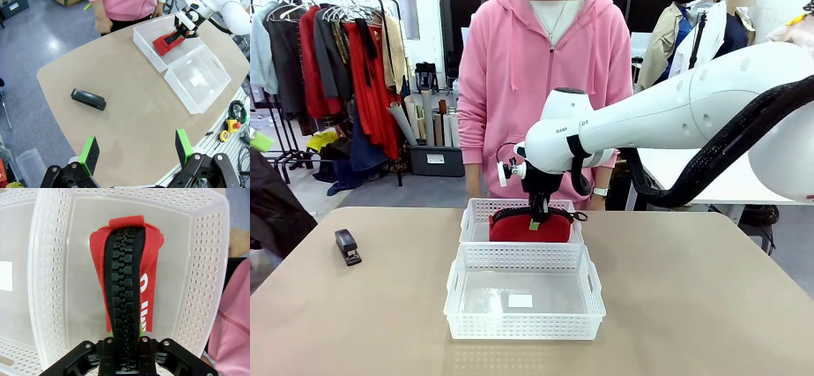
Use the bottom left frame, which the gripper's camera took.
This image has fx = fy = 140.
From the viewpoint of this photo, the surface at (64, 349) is 209 mm away.
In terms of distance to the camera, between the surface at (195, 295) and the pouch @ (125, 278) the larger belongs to the surface at (195, 295).
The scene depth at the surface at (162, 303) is 217 mm.
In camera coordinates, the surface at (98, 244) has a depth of 93 mm.
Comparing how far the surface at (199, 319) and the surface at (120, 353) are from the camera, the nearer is the surface at (120, 353).
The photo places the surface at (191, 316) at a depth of 190 mm.
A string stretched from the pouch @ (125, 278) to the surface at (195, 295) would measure 145 mm.
